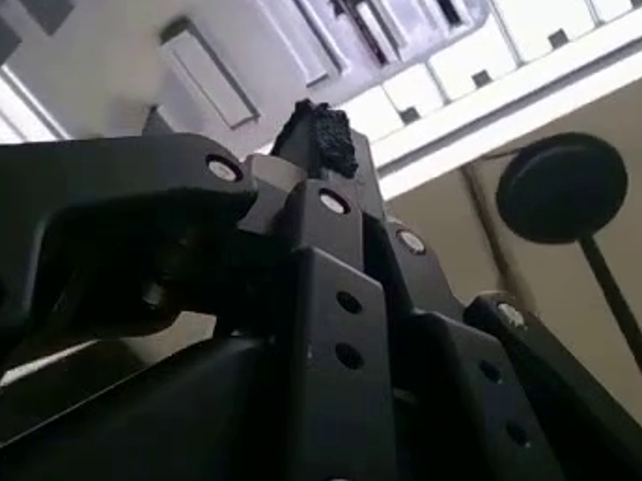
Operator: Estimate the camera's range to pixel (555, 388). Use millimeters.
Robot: 105
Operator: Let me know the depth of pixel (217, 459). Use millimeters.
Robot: 73
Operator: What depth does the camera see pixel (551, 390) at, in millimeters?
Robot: 105
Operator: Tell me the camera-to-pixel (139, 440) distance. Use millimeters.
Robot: 70
